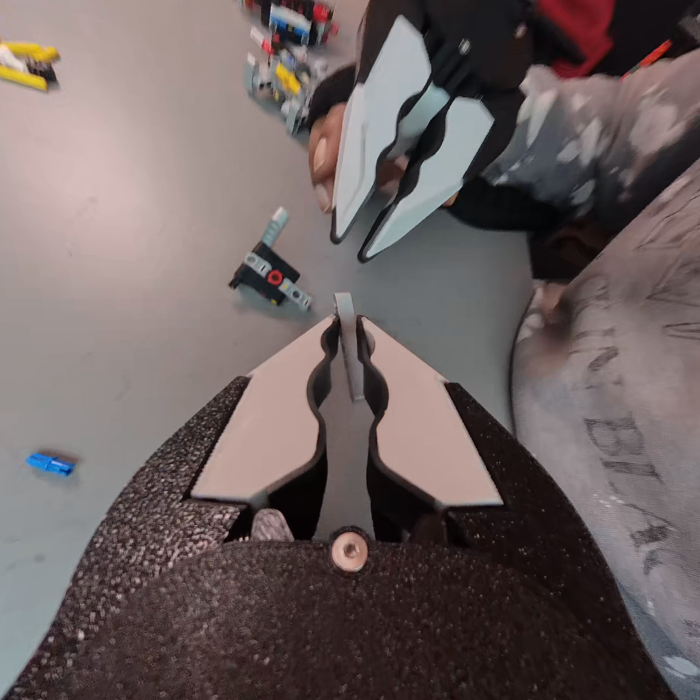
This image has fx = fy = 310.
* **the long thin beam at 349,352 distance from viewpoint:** 5.9 in
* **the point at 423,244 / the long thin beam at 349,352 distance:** 6.6 in
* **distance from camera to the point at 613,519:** 6.8 in
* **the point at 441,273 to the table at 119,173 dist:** 9.3 in
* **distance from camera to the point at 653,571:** 6.2 in
